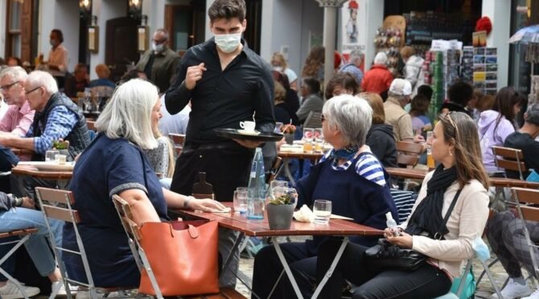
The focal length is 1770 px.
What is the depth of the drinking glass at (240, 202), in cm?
897.2
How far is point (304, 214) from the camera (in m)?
8.380
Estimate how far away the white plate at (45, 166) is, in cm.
1178.3
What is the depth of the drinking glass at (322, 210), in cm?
833.4
